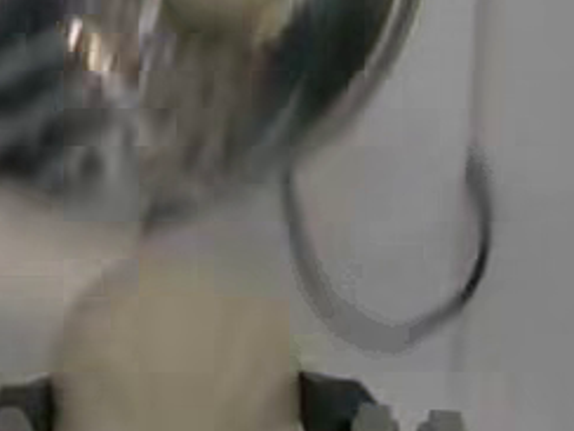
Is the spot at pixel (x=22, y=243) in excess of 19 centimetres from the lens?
Yes
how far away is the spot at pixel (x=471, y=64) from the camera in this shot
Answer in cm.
Around 63.9 centimetres
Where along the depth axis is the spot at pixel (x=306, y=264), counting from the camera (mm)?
Around 545 millimetres
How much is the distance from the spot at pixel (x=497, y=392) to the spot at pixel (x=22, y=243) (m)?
Around 0.387 metres
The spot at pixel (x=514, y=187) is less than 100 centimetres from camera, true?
Yes
